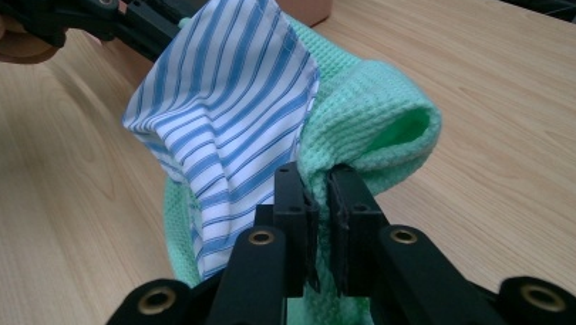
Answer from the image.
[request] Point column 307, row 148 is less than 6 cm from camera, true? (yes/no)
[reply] no
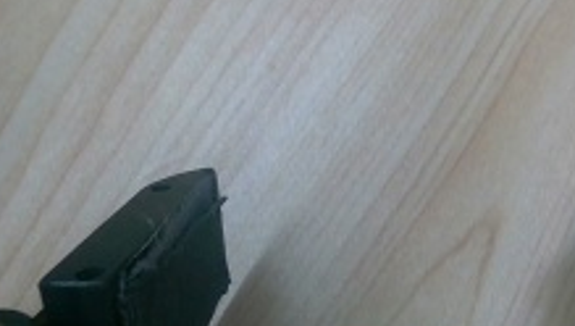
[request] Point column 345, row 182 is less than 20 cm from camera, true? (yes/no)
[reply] yes
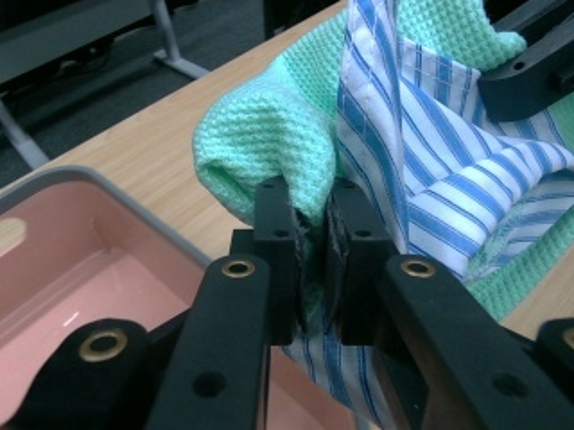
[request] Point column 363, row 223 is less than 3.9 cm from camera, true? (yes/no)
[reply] no
